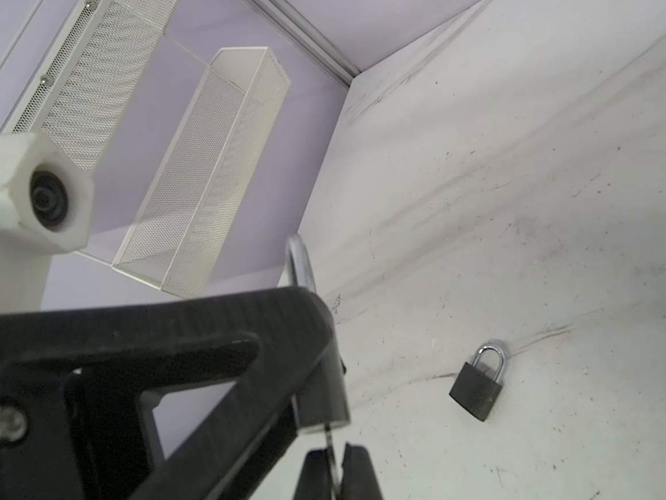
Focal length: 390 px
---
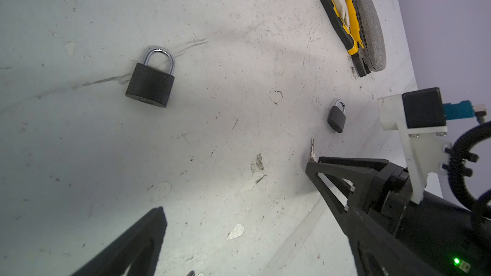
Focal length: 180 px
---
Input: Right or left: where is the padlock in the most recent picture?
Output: left
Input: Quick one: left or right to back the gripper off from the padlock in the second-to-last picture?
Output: left
